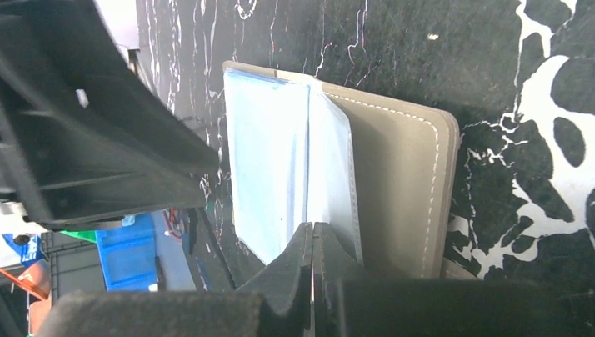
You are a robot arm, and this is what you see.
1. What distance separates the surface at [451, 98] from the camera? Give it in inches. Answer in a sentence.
The z-distance from the camera to the surface at [451, 98] is 4 inches.
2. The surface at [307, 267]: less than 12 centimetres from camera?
yes
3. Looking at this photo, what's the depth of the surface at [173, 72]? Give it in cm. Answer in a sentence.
The estimated depth of the surface at [173, 72] from the camera is 39 centimetres.
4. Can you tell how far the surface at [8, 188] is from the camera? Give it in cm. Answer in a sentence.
The camera is separated from the surface at [8, 188] by 19 centimetres.
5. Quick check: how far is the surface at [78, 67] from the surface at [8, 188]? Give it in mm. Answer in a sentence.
The actual distance between the surface at [78, 67] and the surface at [8, 188] is close to 72 millimetres.
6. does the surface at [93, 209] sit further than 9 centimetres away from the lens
yes
